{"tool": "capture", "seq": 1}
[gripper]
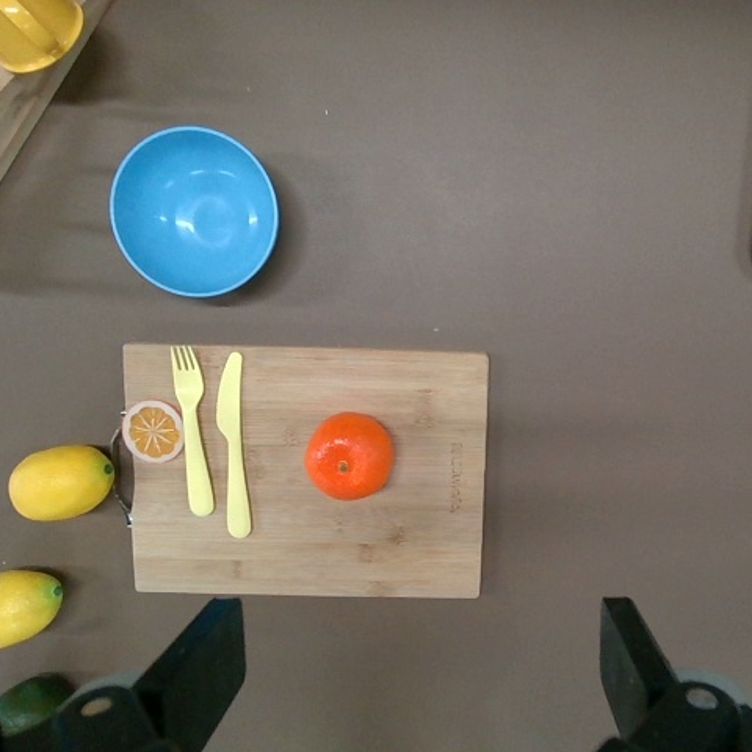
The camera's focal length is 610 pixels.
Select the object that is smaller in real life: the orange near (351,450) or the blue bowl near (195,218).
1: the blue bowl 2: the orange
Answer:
2
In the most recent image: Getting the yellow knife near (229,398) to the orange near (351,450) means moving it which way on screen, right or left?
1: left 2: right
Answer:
2
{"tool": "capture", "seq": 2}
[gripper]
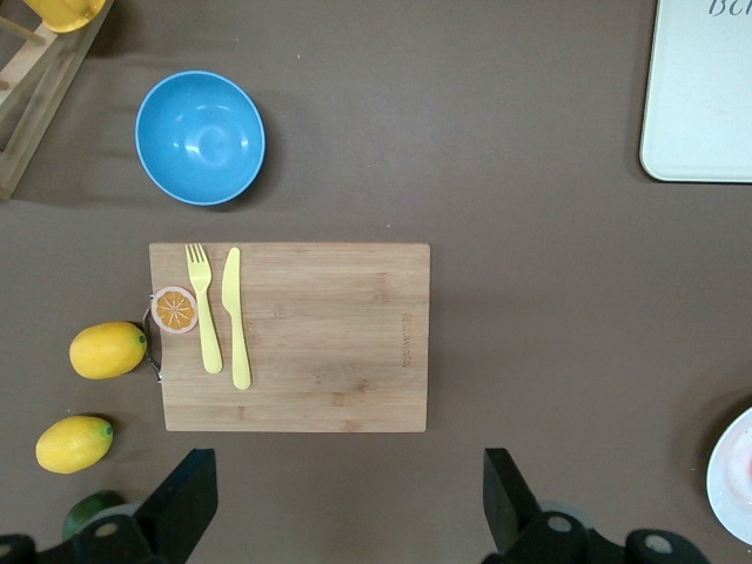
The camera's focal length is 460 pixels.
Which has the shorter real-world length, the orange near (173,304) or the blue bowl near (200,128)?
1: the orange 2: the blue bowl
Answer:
1
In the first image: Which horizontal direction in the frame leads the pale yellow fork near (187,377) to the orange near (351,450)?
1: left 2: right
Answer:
2
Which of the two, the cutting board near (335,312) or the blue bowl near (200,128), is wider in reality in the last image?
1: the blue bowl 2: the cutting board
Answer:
2
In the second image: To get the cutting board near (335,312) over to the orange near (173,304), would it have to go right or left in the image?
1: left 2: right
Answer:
1
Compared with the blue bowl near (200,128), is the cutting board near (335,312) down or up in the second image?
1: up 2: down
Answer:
2
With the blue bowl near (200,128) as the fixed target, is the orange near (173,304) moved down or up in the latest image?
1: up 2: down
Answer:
1
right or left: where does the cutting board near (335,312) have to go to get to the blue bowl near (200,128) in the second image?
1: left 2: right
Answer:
1
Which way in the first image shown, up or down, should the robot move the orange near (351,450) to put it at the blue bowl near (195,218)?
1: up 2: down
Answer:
1
